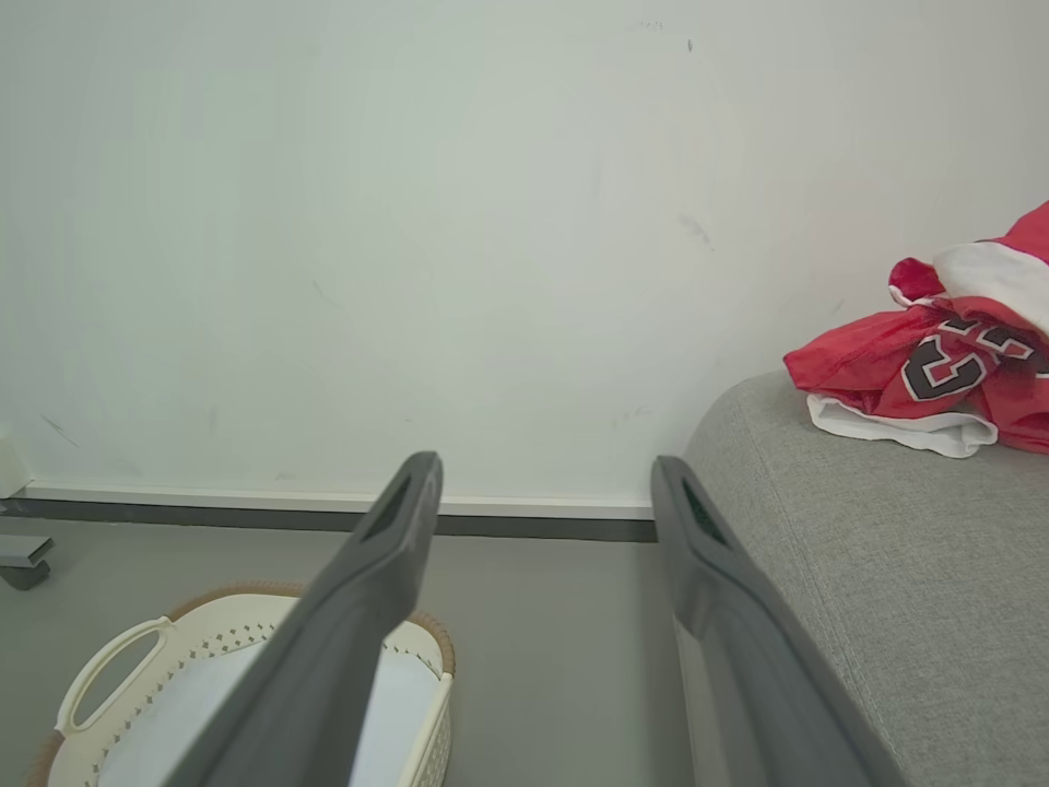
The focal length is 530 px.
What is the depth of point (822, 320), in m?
0.589
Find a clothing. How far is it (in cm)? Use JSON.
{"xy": [1035, 338], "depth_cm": 27.2}
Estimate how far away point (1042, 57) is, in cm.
44.0
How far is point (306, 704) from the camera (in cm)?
6.0
